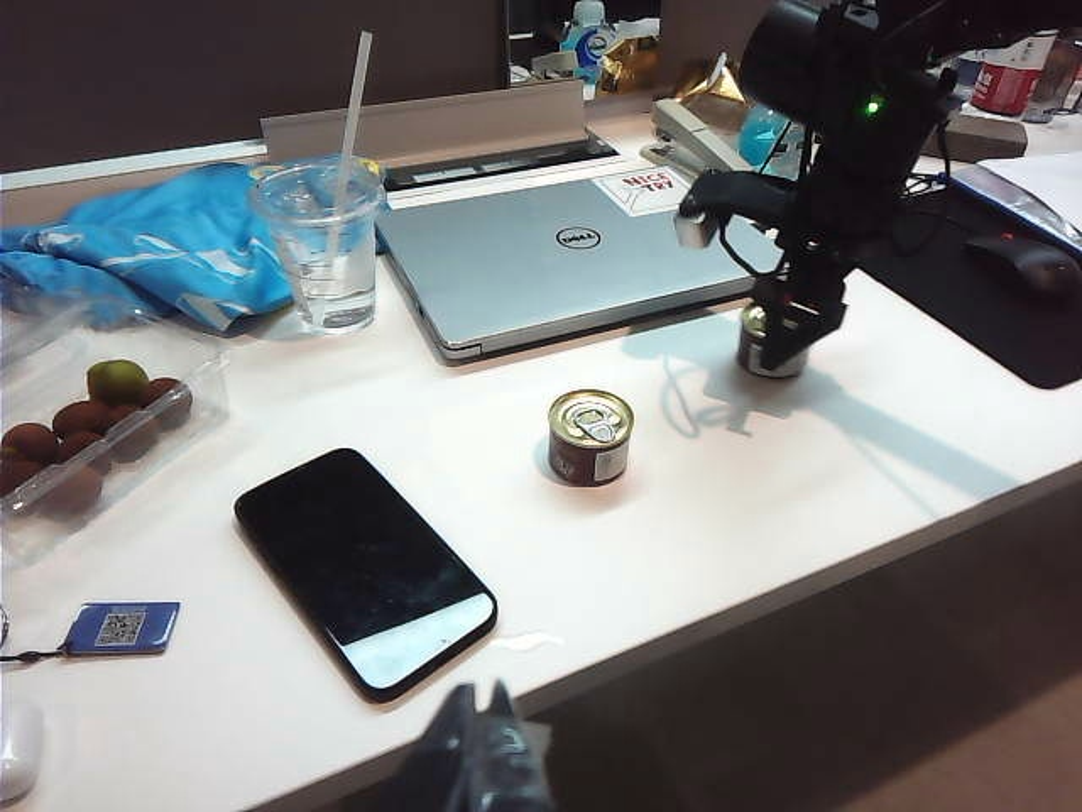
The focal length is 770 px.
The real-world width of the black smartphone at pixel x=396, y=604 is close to 3 in.
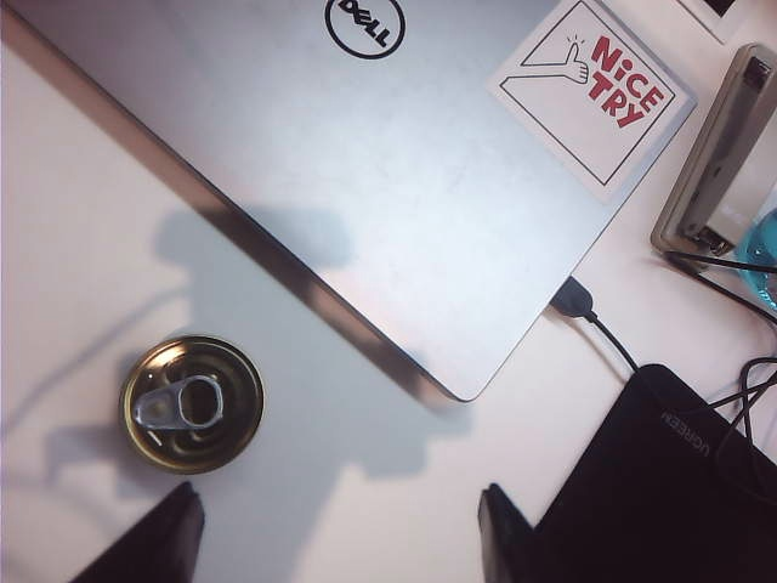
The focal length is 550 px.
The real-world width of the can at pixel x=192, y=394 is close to 2 in.
